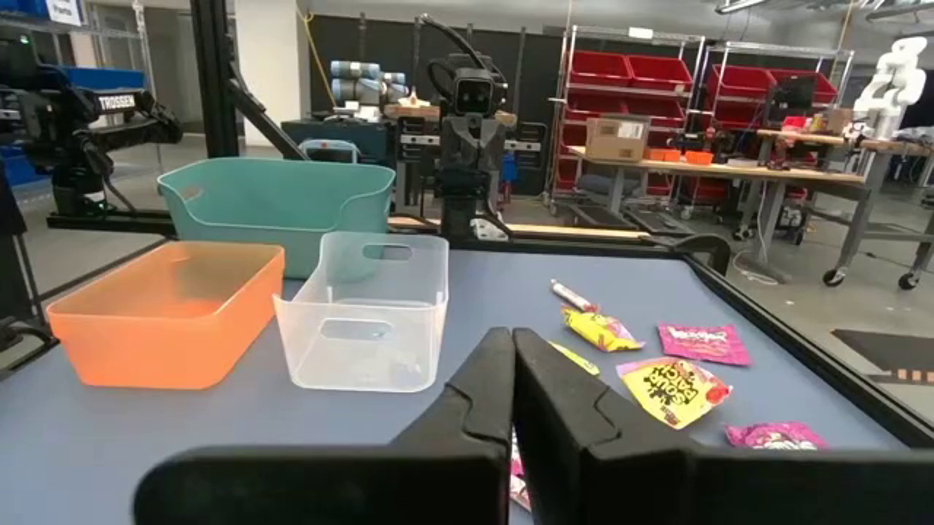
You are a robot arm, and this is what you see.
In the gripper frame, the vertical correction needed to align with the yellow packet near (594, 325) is 17.5 centimeters down.
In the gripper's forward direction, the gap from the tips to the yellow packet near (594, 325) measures 34.0 centimeters.
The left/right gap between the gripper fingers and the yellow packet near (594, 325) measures 11.8 centimeters to the right.
